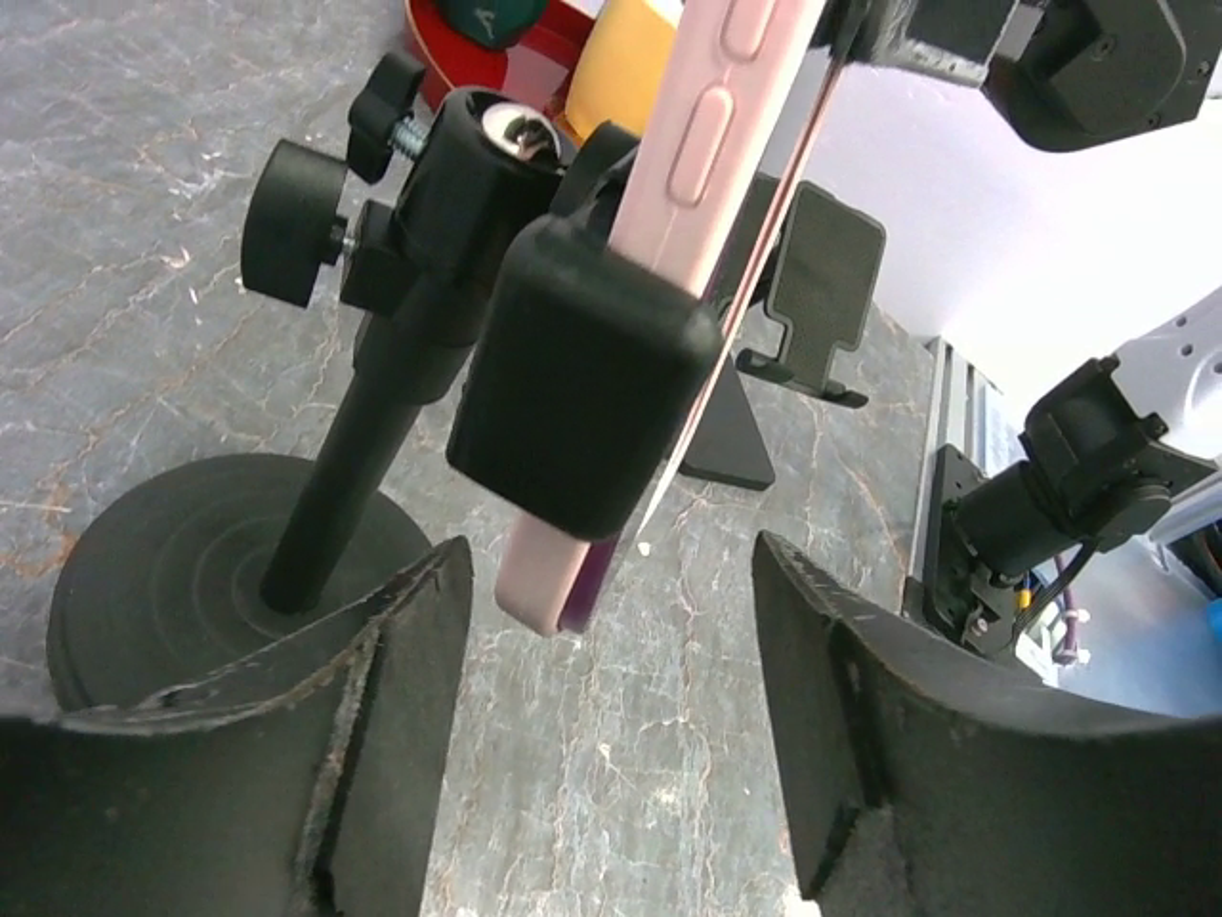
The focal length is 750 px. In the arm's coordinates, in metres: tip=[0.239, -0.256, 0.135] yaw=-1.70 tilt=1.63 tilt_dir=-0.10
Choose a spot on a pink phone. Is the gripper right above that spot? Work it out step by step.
Pink phone: at (739, 48)
Spot straight below the gripper: (407, 768)
Offset right in the image ≈ -0.039 m (measured parallel to the ground, though from here the point appears right of the landing spot)
Offset up in the image ≈ -0.017 m (measured parallel to the ground, though from here the point appears above the landing spot)
Image right, in the arm's axes = (cos(yaw), sin(yaw)) = (cos(-1.70), sin(-1.70)) = (-0.129, -0.992)
Image up, in the arm's axes = (-sin(yaw), cos(yaw)) = (0.992, -0.129)
Move = offset right × image right + offset up × image up = -0.039 × (-0.129, -0.992) + (-0.017) × (0.992, -0.129) = (-0.012, 0.041) m
Goal = tip + move = (0.239, -0.256) + (-0.012, 0.041) = (0.227, -0.215) m
Distance to move = √((-0.012)² + 0.041²) = 0.043 m
Lined up (within 0.02 m)? 0.043 ≥ 0.02, so no
